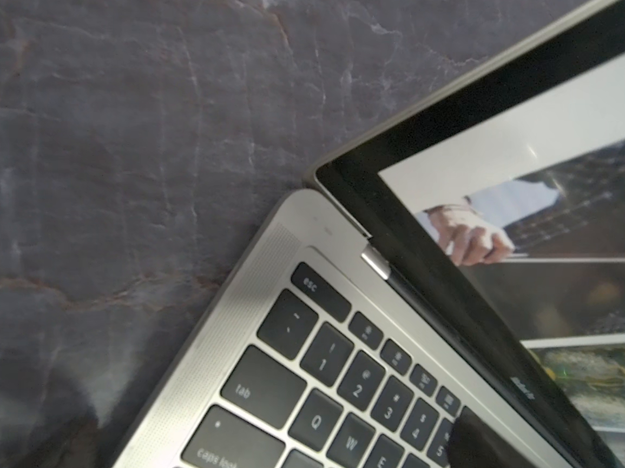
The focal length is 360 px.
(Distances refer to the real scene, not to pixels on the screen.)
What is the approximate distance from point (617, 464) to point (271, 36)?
286mm

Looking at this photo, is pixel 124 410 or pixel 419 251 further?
pixel 419 251

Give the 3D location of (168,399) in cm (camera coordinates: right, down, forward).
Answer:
(-4.0, 4.3, 9.6)

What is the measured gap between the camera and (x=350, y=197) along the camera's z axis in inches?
4.62

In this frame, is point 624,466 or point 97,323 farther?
point 624,466

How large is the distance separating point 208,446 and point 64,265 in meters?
0.06

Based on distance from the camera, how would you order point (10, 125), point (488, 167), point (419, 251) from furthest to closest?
point (419, 251)
point (488, 167)
point (10, 125)

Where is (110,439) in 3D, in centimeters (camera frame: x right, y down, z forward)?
(-5.5, 5.3, 9.3)

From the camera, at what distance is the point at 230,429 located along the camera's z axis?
107 millimetres

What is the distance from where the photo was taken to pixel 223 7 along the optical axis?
0.10m

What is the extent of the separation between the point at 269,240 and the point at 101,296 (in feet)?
0.16

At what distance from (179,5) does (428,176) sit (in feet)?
0.26

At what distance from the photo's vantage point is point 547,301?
13.3 centimetres

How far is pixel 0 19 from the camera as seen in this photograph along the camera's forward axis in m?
0.07

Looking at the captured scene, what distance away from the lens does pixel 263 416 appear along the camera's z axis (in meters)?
0.11

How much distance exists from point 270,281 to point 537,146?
7.4 centimetres

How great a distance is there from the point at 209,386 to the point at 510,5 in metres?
0.19

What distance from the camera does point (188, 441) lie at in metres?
0.10

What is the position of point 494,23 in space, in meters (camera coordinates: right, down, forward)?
(0.075, -0.083, 0.165)

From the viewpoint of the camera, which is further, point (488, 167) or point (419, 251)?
point (419, 251)

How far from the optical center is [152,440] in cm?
9.4

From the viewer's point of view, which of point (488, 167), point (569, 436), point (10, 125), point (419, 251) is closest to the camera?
point (10, 125)

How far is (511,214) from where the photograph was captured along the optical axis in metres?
0.11
